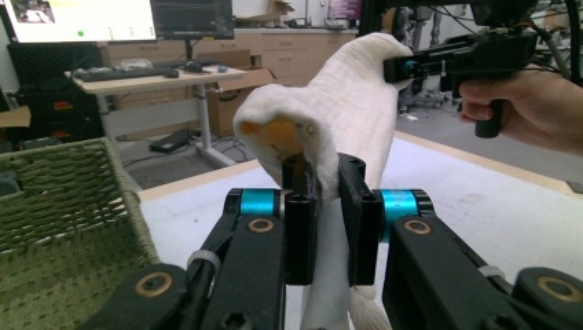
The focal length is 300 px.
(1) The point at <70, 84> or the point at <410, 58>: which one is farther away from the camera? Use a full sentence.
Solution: Measured from the camera, the farther of the point at <70, 84> and the point at <410, 58> is the point at <70, 84>.
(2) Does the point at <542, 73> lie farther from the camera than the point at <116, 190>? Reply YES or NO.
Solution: NO
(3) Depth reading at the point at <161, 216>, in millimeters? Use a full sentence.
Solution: The point at <161, 216> is at a depth of 419 mm.
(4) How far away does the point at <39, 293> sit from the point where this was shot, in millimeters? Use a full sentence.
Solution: Measured from the camera, the point at <39, 293> is 293 mm away.
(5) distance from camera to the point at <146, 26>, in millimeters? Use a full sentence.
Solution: The camera sees the point at <146, 26> at a depth of 1513 mm.
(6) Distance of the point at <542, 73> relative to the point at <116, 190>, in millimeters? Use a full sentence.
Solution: The 3D distance between the point at <116, 190> and the point at <542, 73> comes to 485 mm.
